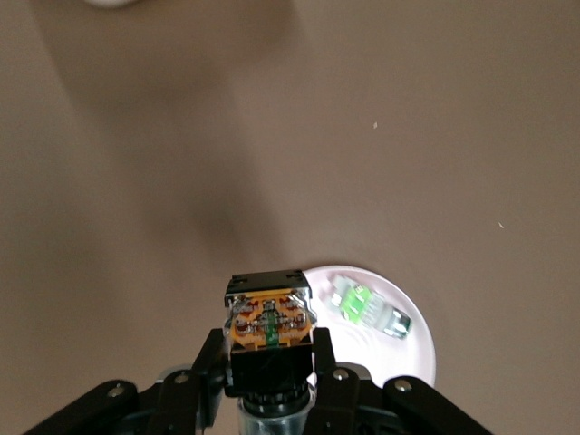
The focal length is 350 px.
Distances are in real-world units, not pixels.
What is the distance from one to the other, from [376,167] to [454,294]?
15.3cm

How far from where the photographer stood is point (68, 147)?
0.358 metres

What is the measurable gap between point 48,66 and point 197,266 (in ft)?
0.855

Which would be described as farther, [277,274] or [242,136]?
[242,136]

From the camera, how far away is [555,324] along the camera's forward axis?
1.174 ft

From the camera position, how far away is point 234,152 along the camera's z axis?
1.182 feet

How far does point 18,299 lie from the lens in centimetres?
35.0

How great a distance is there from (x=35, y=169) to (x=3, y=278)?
4.51 inches

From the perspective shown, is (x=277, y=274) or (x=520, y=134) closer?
(x=277, y=274)

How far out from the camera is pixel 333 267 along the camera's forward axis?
343 millimetres

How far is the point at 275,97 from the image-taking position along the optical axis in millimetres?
363

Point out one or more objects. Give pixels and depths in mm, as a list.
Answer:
- switch (269, 326): 135 mm
- pink plate (411, 350): 348 mm

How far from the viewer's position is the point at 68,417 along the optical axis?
9.6 centimetres

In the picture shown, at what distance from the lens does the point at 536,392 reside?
1.163ft

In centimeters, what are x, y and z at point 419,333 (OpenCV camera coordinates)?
(12.6, 11.4, 34.5)

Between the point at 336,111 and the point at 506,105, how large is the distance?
0.180 metres

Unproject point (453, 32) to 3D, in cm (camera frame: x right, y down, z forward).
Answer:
(17.2, -19.9, 37.0)

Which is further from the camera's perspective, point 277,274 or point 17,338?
point 17,338
